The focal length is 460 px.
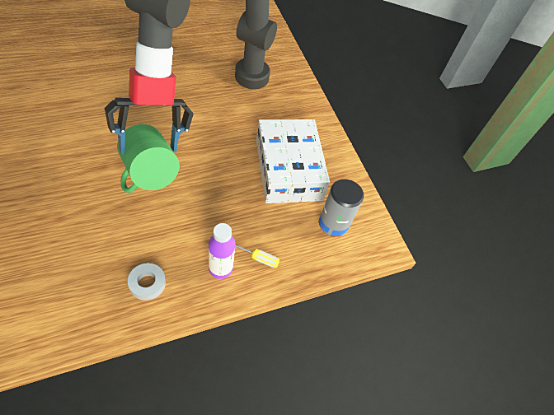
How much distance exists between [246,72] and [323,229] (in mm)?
463

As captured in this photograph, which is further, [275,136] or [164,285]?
[275,136]

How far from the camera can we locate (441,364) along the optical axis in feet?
5.629

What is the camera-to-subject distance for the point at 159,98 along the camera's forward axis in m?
0.776

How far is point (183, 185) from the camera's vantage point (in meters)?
0.983

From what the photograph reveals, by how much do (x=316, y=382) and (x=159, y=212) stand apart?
3.262 feet

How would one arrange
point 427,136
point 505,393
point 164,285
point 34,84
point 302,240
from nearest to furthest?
1. point 164,285
2. point 302,240
3. point 34,84
4. point 505,393
5. point 427,136

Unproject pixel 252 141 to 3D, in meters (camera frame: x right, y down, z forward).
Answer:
(-0.057, -0.155, 1.075)

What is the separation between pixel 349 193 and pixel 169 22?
429mm

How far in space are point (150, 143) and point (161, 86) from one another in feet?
0.329

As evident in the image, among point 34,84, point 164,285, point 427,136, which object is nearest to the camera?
point 164,285

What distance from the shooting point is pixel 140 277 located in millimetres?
853

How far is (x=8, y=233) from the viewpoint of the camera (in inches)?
34.51

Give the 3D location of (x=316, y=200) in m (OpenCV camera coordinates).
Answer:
(0.086, -0.015, 1.001)

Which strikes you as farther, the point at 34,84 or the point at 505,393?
the point at 505,393

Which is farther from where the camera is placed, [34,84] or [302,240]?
[34,84]

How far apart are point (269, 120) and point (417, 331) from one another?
116.2cm

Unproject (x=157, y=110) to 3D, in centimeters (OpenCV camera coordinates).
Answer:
(-27.9, -22.7, 108.9)

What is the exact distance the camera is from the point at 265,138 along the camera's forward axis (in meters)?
0.990

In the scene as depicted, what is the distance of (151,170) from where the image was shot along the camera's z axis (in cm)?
81.6

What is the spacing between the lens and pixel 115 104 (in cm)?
76.1

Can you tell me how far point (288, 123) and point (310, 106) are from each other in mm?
167

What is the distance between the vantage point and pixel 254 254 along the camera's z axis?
0.894 m
